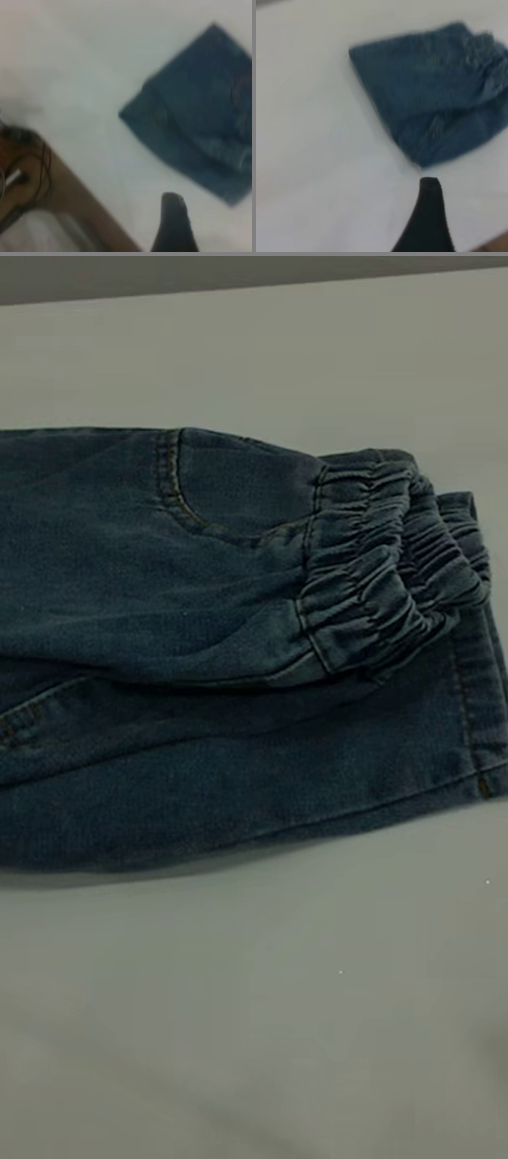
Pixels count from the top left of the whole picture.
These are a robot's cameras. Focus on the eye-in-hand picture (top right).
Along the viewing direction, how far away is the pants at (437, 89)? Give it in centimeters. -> 52.5cm
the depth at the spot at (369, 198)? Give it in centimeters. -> 48.5cm
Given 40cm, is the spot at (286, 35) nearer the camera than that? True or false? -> false
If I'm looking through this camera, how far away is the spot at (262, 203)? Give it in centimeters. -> 47.3cm
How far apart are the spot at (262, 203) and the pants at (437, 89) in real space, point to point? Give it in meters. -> 0.317m
